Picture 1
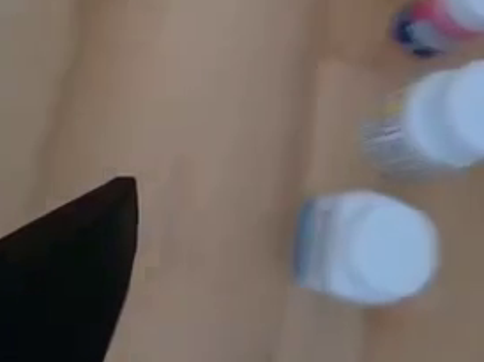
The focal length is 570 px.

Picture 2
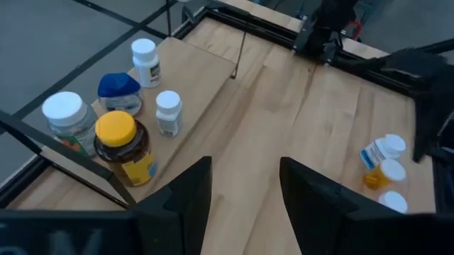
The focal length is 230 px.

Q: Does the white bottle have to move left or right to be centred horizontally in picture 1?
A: Left
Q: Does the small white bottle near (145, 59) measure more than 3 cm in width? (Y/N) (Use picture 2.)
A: Y
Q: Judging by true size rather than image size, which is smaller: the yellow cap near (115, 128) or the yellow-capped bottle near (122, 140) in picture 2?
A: The yellow cap
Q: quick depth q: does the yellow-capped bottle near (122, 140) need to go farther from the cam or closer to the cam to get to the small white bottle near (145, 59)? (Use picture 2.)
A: Farther
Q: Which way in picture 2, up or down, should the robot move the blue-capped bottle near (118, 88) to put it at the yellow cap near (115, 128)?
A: Down
